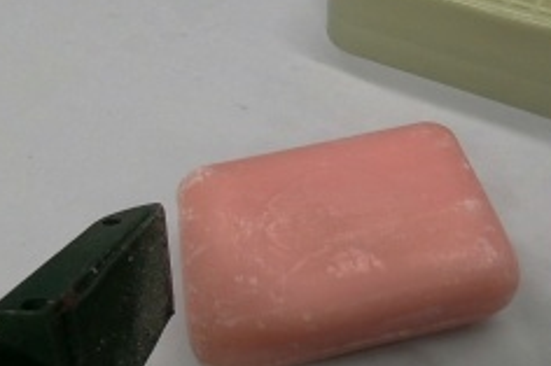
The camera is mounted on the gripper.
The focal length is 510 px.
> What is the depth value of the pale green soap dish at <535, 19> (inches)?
6.1 inches from the camera.
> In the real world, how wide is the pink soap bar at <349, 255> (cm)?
It's about 7.4 centimetres across.
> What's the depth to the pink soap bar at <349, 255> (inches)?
4.5 inches.
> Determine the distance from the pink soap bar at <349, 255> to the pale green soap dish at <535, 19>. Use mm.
The distance is about 98 millimetres.
